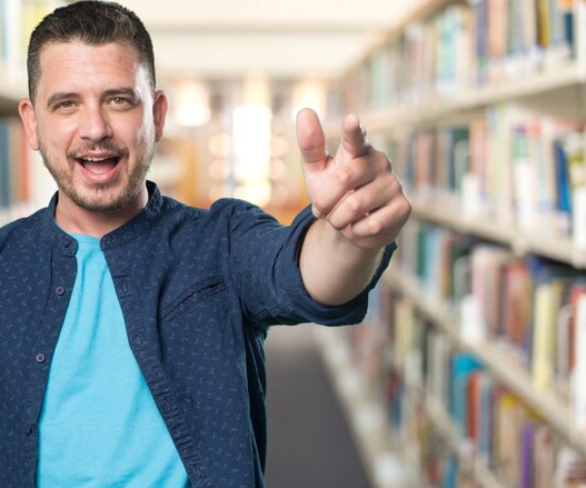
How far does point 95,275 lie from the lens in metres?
1.31

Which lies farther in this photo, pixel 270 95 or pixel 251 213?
pixel 270 95

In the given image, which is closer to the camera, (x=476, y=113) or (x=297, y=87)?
(x=476, y=113)

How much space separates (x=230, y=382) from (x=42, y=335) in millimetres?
276

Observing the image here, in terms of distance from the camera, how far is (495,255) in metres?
2.97

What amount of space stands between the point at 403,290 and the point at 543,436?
7.37 feet

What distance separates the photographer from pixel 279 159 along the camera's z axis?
1534 cm

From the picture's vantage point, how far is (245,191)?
15422 millimetres

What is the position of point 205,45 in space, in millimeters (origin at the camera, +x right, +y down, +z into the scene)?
(-1052, -2385, 10536)

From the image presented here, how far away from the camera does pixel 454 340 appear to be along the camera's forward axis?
3533mm

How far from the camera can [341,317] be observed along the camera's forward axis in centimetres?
119

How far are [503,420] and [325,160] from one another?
6.07ft

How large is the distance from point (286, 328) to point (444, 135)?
5353mm

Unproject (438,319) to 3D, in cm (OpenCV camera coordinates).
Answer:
(59, 31, 355)

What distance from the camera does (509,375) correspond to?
2.57 m

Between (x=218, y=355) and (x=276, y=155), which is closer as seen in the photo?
(x=218, y=355)

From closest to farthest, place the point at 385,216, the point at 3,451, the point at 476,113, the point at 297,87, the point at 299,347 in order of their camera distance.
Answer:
1. the point at 385,216
2. the point at 3,451
3. the point at 476,113
4. the point at 299,347
5. the point at 297,87

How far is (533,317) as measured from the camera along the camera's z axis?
97.3 inches

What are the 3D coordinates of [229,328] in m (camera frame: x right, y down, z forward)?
(-0.09, 0.13, 1.31)

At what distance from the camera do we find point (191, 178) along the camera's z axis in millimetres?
15345

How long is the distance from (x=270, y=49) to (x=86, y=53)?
371 inches

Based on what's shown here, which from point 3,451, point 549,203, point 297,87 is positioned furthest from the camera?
point 297,87

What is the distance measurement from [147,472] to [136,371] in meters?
0.14
